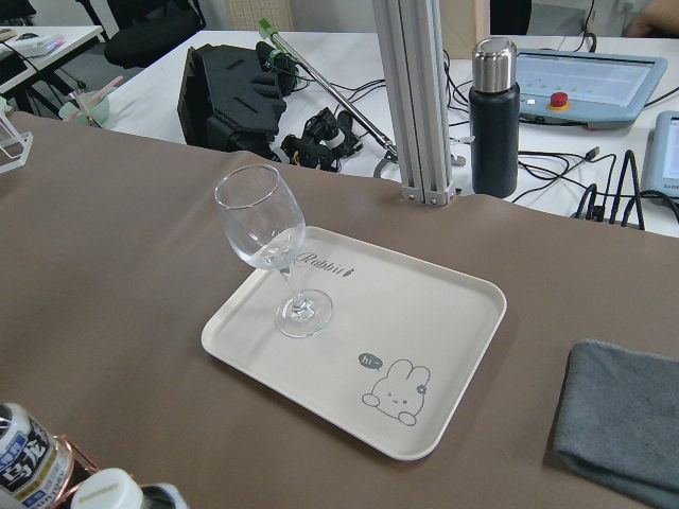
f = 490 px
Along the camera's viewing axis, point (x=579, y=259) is five hundred fifty-seven millimetres out.
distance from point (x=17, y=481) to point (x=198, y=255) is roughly three hundred ninety-four millimetres
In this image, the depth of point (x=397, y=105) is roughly five hundred eighty-two millimetres.
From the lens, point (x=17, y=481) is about three hundred fifty-three millimetres away.
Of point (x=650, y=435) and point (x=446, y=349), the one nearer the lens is point (x=650, y=435).
